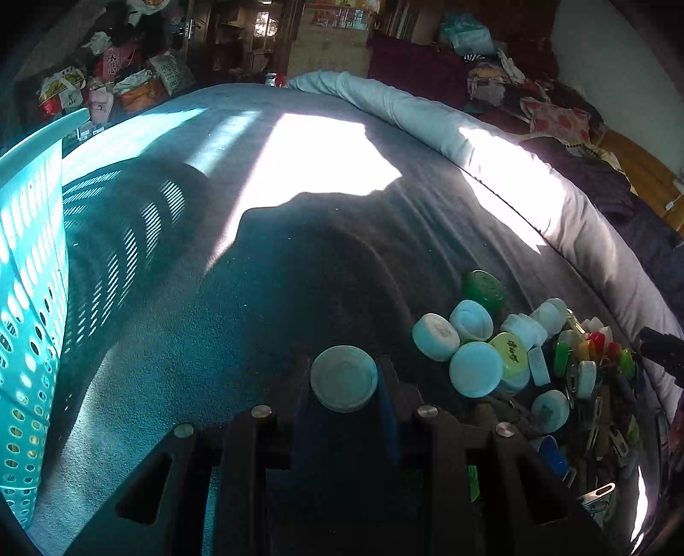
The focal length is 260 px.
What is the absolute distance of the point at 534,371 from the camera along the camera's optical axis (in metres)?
0.140

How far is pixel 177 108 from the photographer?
43.1cm

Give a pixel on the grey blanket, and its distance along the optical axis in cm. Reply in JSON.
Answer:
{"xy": [214, 300], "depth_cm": 13.7}

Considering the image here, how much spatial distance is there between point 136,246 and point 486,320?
0.258 meters

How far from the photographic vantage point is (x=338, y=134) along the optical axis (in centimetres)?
39.6

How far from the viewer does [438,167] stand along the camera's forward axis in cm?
40.1

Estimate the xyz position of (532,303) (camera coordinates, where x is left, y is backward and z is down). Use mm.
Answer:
(-189, -209, 10)

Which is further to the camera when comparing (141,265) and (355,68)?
(355,68)

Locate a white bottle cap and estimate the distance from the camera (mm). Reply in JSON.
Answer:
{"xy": [344, 379], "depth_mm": 107}

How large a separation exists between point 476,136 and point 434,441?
54.0cm

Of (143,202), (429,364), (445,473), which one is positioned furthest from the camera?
(143,202)

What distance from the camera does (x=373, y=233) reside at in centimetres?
21.3

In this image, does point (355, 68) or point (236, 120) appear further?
point (355, 68)

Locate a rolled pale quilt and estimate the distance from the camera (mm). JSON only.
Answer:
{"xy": [535, 184], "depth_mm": 340}

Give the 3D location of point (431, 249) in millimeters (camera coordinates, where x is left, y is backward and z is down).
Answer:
(-78, -217, -38)

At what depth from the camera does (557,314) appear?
17.3 centimetres

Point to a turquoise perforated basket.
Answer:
(30, 300)

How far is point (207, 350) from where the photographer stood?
116 millimetres

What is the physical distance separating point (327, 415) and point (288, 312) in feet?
0.199

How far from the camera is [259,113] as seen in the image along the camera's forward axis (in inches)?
16.70

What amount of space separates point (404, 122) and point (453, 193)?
30.4 cm
